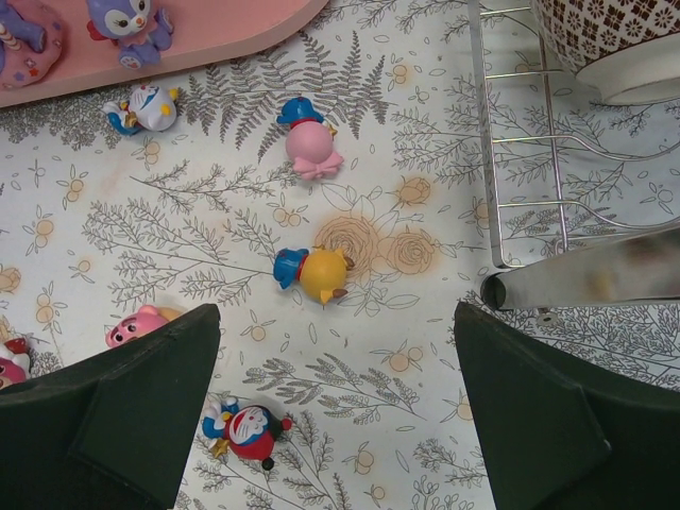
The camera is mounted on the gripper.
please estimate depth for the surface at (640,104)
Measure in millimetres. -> 254
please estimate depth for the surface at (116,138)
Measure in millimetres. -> 294
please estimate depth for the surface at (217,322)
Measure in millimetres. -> 145
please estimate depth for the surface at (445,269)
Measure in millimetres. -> 256
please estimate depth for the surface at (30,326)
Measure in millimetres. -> 282
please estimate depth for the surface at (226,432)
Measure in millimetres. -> 236
